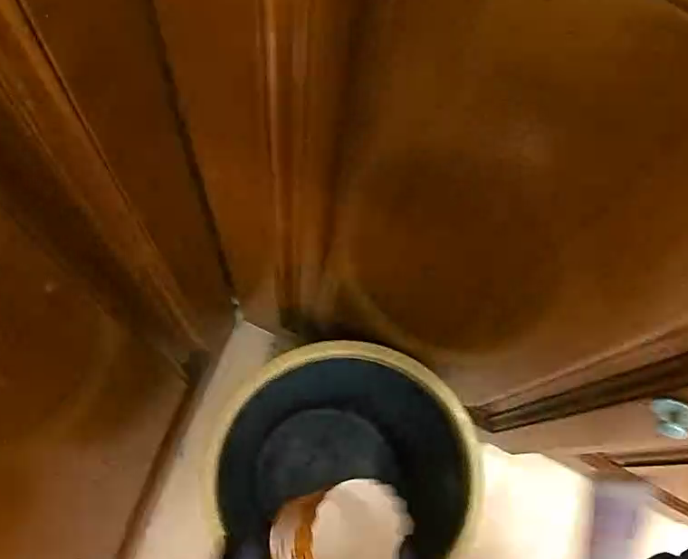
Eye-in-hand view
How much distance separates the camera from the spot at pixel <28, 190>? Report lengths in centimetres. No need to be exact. Depth: 19 centimetres.
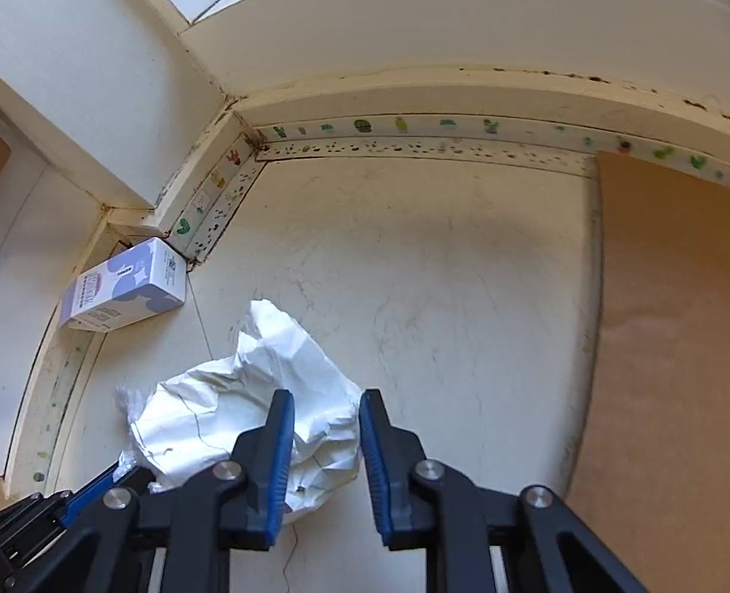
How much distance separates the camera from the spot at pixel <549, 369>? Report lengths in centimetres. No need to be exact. Depth: 13 centimetres.
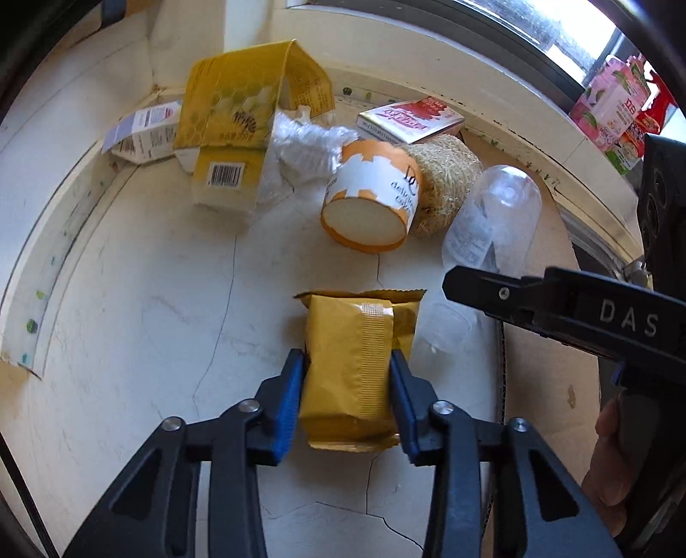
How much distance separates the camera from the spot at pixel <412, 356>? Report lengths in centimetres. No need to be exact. Depth: 14 centimetres.
